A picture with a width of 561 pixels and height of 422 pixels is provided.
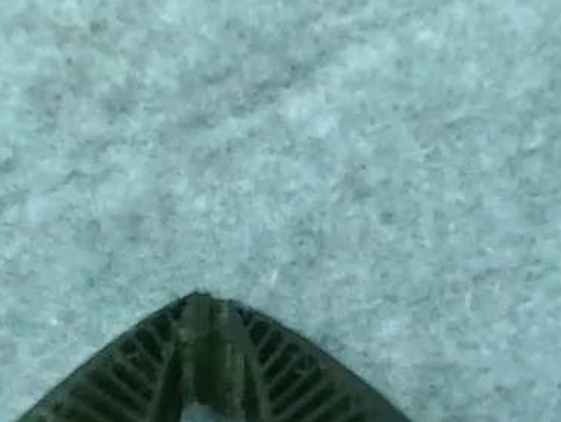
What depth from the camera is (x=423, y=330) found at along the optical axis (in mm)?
115

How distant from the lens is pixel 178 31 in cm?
11.1

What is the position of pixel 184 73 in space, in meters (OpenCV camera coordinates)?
(-0.016, -0.023, 0.112)

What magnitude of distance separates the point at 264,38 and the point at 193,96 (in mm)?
15

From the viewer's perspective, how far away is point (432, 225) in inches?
4.44

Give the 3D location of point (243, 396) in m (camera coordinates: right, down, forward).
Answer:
(-0.006, 0.028, 0.105)

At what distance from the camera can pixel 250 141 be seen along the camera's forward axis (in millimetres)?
113

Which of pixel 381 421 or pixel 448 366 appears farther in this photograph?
pixel 448 366

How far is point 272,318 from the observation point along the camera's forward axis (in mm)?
116

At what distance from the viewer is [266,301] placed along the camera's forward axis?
0.383 ft

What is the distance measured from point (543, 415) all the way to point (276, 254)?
0.170 feet

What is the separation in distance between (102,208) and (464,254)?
61 millimetres

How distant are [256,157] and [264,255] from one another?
1.7cm

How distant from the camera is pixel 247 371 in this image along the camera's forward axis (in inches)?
4.00

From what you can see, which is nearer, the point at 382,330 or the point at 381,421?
the point at 381,421

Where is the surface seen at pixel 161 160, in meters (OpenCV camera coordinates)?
(-0.020, -0.009, 0.115)

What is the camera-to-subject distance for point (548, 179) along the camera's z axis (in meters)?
0.110

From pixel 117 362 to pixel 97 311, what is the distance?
2.1 cm

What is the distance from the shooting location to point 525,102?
109mm
